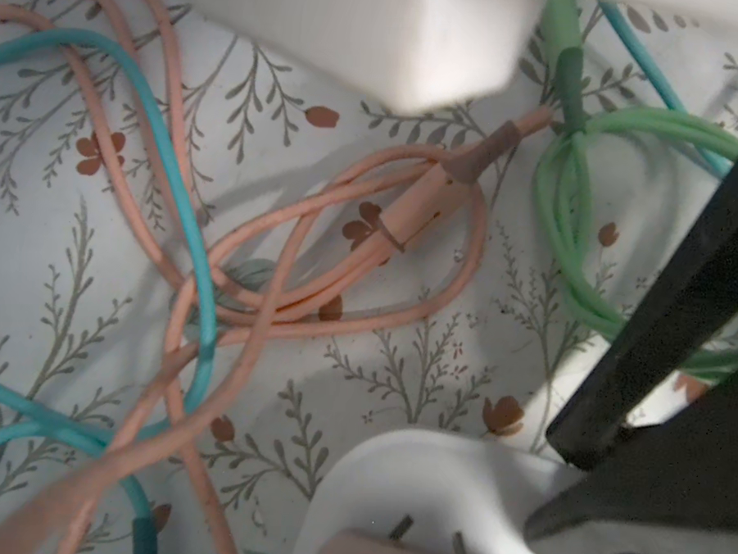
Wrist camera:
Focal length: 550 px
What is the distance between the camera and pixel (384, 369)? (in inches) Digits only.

6

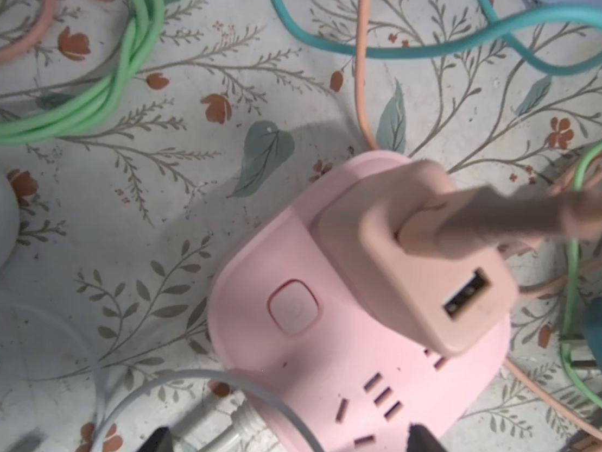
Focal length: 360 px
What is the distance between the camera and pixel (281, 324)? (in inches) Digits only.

5

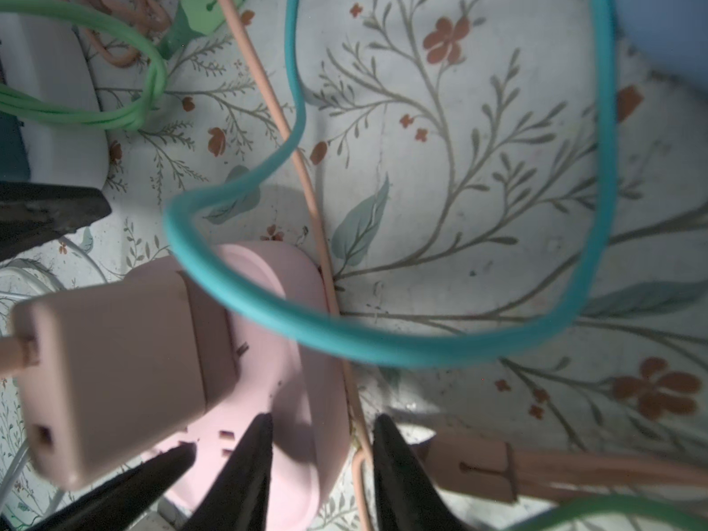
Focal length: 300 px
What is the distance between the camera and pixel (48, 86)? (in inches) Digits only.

5

